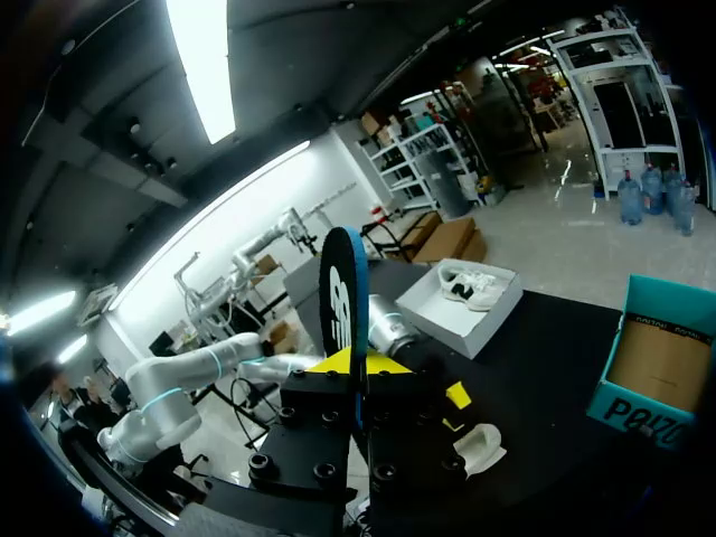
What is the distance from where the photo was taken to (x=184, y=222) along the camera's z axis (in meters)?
3.880

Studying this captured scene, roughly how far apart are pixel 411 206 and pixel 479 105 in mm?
3132

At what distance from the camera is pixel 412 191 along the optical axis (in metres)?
5.115

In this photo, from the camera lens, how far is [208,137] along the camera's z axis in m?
1.660

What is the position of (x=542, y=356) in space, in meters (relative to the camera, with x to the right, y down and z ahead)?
(0.467, 0.238, 0.439)

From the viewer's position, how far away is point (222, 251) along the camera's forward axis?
14.033ft

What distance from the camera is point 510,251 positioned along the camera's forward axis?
207.0cm

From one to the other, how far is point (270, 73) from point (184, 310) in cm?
483.5

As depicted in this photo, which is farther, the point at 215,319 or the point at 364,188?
the point at 364,188

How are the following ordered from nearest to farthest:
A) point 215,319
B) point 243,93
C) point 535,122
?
point 215,319, point 243,93, point 535,122

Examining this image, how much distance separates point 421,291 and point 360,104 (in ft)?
16.441

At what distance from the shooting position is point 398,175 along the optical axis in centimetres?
500.6

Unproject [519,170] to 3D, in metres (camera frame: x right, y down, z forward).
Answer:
(3.040, -1.772, 3.509)

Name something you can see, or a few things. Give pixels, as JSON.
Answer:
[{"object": "teal shoebox", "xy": [660, 370]}, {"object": "insole", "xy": [345, 303]}]

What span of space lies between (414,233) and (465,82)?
4.401 metres

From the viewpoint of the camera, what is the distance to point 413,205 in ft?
16.361

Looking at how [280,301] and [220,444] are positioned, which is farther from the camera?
[280,301]

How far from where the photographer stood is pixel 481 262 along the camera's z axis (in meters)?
2.236
